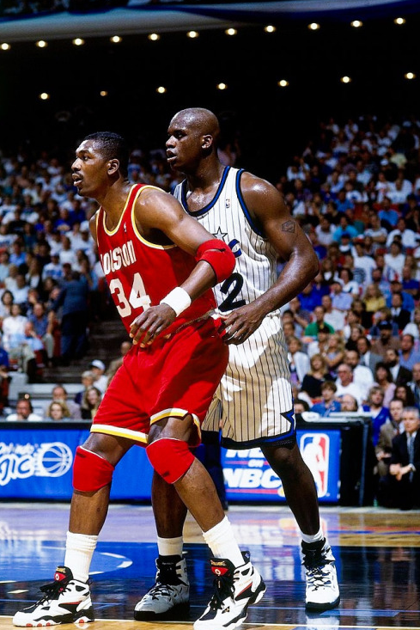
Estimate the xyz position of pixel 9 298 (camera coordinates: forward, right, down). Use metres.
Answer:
(14.73, -2.88, -0.23)

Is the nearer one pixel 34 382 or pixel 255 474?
pixel 255 474

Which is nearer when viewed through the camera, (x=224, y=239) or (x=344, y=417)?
(x=224, y=239)

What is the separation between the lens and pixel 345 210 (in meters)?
15.5

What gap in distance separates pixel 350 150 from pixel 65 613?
46.9ft

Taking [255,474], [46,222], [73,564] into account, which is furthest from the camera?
[46,222]

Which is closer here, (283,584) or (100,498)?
(100,498)

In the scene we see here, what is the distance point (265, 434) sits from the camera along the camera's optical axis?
14.3 ft

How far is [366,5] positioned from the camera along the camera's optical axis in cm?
1520

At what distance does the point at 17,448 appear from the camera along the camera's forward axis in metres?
10.6

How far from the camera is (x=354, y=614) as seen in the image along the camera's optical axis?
396cm

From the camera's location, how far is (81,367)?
14801 millimetres

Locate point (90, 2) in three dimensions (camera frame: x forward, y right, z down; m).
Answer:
(16.54, -1.92, -5.03)

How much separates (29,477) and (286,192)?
26.6 feet

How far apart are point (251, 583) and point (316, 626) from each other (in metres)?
0.30

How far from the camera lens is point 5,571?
537 cm

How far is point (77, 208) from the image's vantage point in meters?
17.7

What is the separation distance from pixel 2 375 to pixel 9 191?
6331 mm

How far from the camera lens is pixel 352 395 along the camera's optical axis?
10.9 m

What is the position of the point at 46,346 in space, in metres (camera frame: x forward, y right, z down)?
(14.60, -2.32, 0.45)

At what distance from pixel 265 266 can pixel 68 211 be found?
1341 cm

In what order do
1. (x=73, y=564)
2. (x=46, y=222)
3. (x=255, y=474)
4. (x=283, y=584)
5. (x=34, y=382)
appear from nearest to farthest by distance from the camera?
(x=73, y=564) → (x=283, y=584) → (x=255, y=474) → (x=34, y=382) → (x=46, y=222)

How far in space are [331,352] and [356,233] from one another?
3.38m
